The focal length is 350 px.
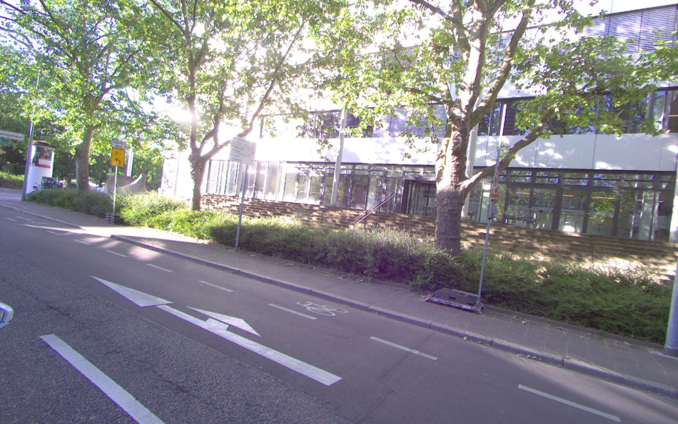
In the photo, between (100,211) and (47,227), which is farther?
(100,211)

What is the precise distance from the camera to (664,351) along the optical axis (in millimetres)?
5876

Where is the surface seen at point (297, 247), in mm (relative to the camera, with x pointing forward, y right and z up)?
(10275, -1256, -739)

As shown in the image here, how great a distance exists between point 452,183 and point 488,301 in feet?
9.22

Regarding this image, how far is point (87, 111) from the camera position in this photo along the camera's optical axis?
17.3 meters

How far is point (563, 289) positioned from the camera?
7316 mm

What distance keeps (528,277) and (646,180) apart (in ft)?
44.7

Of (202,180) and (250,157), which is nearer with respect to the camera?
(250,157)

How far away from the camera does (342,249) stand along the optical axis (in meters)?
9.54

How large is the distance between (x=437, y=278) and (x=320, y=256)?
10.8 ft

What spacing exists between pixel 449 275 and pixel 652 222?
47.5 feet

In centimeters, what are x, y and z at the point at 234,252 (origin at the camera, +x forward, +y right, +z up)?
(1126, -343, -97)

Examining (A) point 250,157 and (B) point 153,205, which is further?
(B) point 153,205

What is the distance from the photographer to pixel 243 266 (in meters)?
9.10

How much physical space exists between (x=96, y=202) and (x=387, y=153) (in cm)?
1652

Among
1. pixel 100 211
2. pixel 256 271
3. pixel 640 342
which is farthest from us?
pixel 100 211

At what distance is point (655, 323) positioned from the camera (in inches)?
247

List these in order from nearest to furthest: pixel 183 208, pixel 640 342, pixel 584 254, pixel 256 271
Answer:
1. pixel 640 342
2. pixel 256 271
3. pixel 584 254
4. pixel 183 208

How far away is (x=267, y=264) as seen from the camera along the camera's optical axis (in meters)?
9.96

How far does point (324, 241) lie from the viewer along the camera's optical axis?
10189 millimetres

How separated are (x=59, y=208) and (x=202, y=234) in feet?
39.6

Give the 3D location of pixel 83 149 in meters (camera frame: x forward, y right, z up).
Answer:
(18.97, -13.99, 3.74)

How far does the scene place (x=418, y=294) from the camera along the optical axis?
8012 mm
